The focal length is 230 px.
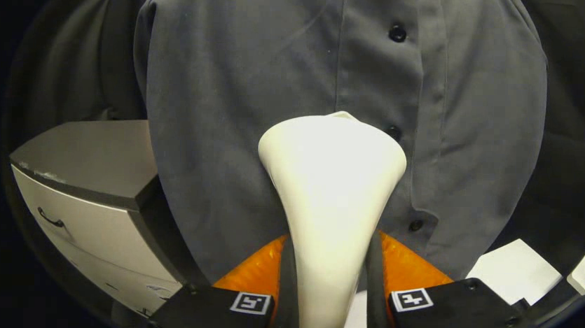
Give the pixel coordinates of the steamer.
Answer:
(331, 175)

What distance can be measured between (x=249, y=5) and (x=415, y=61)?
144mm

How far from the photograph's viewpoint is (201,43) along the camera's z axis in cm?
14.7

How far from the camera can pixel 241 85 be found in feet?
0.53

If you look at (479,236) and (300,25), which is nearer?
(300,25)

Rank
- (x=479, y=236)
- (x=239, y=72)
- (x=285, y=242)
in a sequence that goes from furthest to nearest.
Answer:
(x=479, y=236) > (x=239, y=72) > (x=285, y=242)

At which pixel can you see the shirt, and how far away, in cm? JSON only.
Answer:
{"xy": [270, 57], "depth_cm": 15.4}

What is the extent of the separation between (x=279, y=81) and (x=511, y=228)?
1291 mm

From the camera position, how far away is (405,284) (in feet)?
0.26

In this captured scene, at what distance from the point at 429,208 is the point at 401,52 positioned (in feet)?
0.55

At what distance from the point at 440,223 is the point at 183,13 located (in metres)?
0.34

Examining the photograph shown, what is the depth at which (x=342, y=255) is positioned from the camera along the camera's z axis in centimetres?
11.6

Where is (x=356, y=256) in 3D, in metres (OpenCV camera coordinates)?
(0.034, 0.061, 0.117)

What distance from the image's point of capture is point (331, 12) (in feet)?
0.46

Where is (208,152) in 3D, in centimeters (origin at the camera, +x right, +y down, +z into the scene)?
(-7.1, -1.0, 18.4)

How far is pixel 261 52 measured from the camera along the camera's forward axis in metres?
0.15

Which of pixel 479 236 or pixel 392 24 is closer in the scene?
pixel 392 24

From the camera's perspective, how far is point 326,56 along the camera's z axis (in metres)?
0.15

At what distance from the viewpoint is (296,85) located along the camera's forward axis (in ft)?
0.53
